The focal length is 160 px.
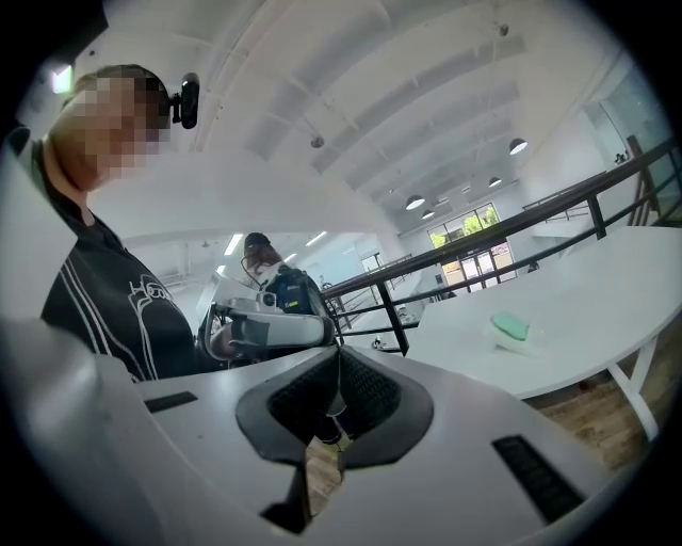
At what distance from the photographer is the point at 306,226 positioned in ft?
11.814

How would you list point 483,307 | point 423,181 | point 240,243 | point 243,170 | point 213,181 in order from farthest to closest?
point 423,181, point 240,243, point 243,170, point 213,181, point 483,307

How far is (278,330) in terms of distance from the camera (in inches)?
5.63

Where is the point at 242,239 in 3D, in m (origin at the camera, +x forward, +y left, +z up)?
(3.692, 2.517, 0.747)

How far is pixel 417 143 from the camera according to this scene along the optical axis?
11.549ft

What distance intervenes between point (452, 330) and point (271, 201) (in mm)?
3360

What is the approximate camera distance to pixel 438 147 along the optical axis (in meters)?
3.685

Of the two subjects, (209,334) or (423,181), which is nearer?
(209,334)

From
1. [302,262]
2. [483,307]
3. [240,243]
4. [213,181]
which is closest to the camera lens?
[483,307]

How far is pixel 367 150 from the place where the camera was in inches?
139.75

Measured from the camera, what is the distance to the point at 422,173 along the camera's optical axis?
4.724m

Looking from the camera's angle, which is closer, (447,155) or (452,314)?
(452,314)

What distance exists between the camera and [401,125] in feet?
9.523

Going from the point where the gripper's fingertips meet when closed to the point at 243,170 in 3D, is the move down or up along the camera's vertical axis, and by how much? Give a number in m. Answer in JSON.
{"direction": "up", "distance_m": 1.829}

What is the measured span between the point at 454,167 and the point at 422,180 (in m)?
1.335

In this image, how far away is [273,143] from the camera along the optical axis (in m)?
2.389

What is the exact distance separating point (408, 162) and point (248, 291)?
18.342 feet

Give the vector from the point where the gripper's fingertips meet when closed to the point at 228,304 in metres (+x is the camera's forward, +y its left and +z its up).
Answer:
(0.071, 0.136, 0.007)

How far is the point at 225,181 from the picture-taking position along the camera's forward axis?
84.70 inches

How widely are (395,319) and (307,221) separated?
3.133 meters

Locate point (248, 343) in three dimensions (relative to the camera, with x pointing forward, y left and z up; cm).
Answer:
(15.3, 10.2, -8.3)

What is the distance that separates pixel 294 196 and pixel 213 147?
1849 millimetres

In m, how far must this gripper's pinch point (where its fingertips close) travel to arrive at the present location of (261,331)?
0.086

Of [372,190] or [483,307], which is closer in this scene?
[483,307]

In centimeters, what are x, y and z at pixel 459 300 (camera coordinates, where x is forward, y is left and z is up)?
(68.0, -58.5, -15.6)

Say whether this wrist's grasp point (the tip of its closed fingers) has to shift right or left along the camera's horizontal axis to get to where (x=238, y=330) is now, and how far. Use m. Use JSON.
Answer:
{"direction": "left", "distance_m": 0.114}

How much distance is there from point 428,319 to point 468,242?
1.612 ft
